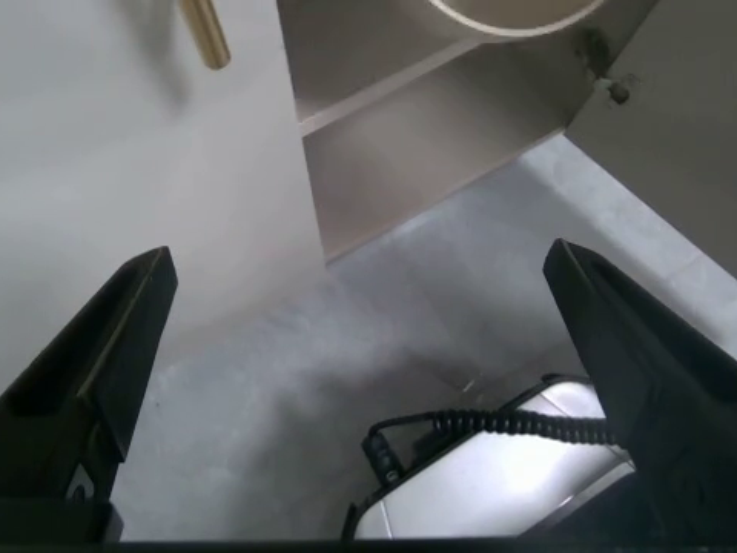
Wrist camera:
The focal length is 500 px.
distance from camera to the grey floor at pixel (344, 354) (centimeters)? A rough figure will do. Say it as you would aloud.
=> Seventy-two centimetres
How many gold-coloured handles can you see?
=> There is one gold-coloured handle in view.
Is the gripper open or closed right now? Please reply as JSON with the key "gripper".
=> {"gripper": "open"}
Quick one: depth of the surface at (435, 397) (centimeters)? A rough figure will do. Say it as you would aloud.
=> Seventy-one centimetres
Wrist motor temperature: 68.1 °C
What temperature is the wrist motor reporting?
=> The wrist motor is reporting 68.1 °C.
the surface at (149, 498) further than 30 centimetres from cam
=> Yes
Which is further into the scene, the surface at (174, 453) or the surface at (561, 214)?
=> The surface at (561, 214)
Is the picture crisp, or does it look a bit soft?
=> The picture looks a bit soft, without much fine detail.
